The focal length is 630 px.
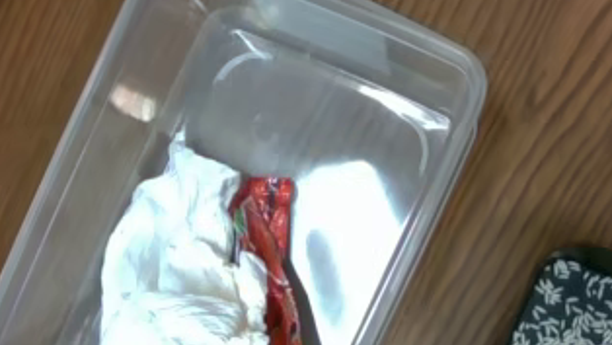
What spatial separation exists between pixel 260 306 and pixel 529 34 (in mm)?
228

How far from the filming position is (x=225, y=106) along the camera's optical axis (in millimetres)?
418

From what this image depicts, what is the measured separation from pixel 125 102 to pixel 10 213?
0.147 m

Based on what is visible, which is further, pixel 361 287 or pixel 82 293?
pixel 82 293

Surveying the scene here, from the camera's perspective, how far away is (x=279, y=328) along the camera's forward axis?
1.172ft

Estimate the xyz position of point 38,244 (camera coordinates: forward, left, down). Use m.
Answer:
(0.333, 0.143, 0.039)

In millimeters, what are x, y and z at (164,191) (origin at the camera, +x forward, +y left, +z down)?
(394, 88, 13)

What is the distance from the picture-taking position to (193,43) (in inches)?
16.43

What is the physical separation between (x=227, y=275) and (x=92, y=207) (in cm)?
10.4

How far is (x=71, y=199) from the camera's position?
1.158 feet

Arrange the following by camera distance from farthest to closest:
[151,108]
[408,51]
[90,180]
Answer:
[151,108], [90,180], [408,51]

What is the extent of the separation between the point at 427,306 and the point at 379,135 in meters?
0.109

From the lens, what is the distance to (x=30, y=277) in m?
0.339

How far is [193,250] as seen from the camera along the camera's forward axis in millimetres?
373

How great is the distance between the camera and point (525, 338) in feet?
1.186

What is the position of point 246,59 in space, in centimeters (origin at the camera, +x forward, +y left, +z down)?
(41.9, 3.9, -7.3)

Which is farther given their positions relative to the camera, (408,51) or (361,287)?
(361,287)

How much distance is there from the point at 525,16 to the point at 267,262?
0.701 ft

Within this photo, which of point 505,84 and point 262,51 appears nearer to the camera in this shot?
point 505,84

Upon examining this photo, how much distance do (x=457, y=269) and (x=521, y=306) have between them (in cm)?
4.3

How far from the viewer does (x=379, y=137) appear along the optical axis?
0.396 m

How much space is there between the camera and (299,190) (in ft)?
1.321

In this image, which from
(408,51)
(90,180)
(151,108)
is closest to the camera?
(408,51)
